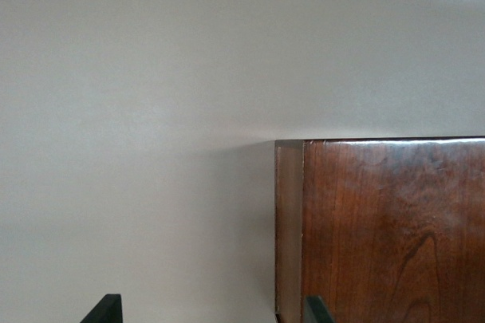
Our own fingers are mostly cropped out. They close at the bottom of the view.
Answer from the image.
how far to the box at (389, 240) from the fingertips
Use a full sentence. The box at (389, 240) is located 29.5 cm from the end effector's fingertips.
